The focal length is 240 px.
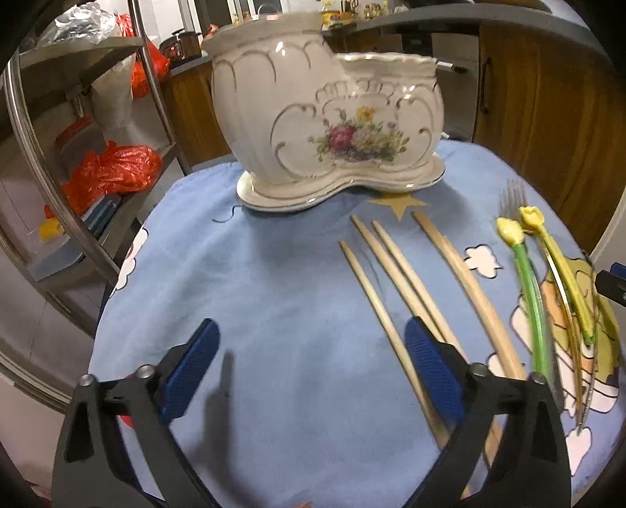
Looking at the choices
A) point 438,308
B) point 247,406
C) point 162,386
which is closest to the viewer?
point 162,386

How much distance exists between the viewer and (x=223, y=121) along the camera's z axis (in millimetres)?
133

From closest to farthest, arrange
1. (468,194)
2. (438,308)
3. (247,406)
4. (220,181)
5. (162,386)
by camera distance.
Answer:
(162,386) < (247,406) < (438,308) < (468,194) < (220,181)

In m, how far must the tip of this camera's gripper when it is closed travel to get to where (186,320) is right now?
0.08

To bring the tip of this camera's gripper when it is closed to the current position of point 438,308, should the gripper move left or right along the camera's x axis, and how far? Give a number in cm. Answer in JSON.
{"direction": "right", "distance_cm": 7.1}

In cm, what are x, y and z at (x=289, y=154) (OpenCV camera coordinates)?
(-1.3, -6.5, 14.3)

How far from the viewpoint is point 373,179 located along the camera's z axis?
0.568 feet

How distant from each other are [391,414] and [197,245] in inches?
6.84

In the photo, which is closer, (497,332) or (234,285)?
(497,332)

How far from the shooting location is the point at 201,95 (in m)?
1.09

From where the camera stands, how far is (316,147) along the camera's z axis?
145 millimetres

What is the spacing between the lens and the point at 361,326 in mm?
121

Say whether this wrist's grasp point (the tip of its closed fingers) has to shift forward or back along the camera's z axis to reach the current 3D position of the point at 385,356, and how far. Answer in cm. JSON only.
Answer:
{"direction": "back", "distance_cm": 2.3}

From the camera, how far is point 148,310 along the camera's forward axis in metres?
0.14

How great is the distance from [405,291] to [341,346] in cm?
4.8

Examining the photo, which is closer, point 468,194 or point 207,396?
point 207,396

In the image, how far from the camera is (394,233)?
163mm

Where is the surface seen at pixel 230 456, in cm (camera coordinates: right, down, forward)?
(-3.8, 9.5, 8.0)

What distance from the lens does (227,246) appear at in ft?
0.57

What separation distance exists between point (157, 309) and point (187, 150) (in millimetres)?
1561

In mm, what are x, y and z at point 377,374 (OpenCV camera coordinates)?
(32, 56, 102)

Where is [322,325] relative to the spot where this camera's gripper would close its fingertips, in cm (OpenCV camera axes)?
(0.7, 0.2, -0.6)

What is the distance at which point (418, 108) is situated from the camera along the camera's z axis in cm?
12.3

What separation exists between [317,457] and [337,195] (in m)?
0.19

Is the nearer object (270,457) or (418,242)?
(270,457)

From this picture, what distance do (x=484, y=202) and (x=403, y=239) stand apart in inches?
4.02

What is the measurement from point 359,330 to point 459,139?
0.67m
